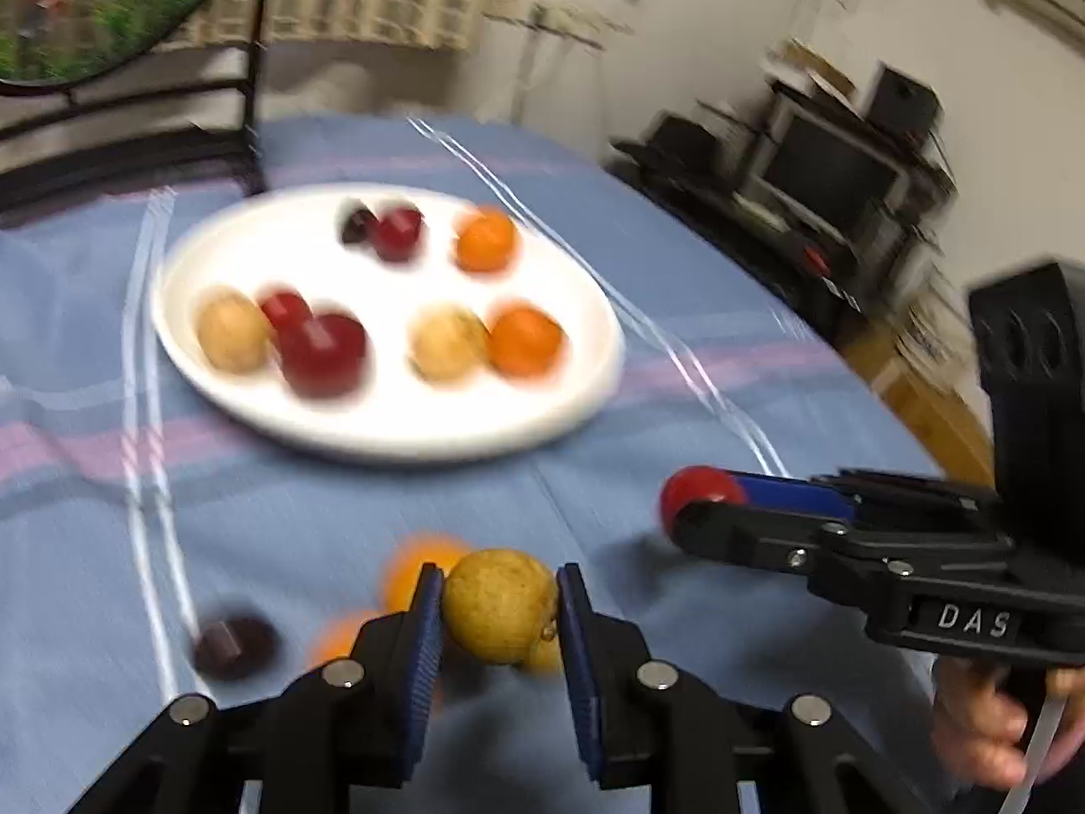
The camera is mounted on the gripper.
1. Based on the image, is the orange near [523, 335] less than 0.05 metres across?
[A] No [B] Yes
[B]
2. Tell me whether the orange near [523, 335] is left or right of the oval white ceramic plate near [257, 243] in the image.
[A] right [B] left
[A]
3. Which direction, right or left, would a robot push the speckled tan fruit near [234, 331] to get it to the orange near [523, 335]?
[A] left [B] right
[B]
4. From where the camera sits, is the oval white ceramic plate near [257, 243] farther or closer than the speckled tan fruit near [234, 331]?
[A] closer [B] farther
[B]
